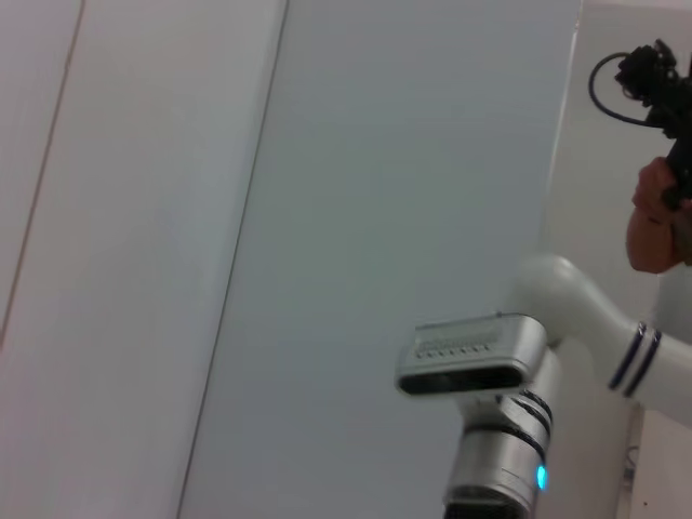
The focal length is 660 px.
Prompt: Tell me the distance between the camera and the spot at (69, 322).
[A] 1022 millimeters [B] 1816 millimeters [C] 576 millimeters [D] 324 millimeters
Response: C

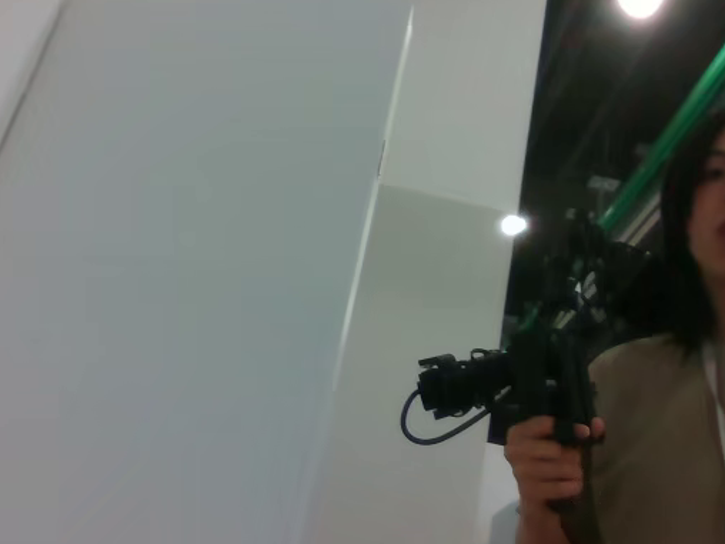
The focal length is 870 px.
Prompt: Tell me the distance between the camera and the spot at (367, 301).
[A] 2844 millimeters [B] 1938 millimeters
Response: B

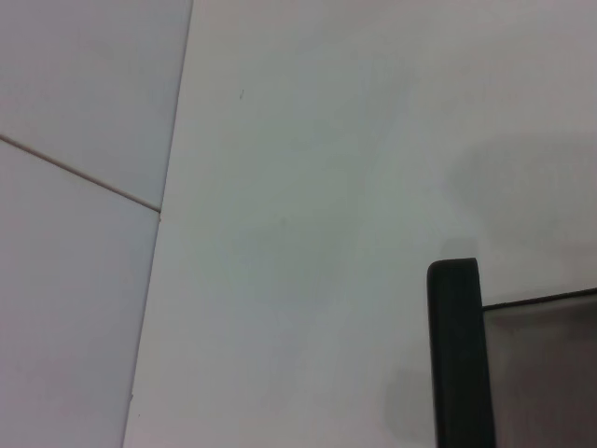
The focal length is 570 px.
Prompt: Tell me the distance between the camera and the spot at (517, 198).
[A] 252 millimeters [B] 750 millimeters [C] 435 millimeters
Response: A

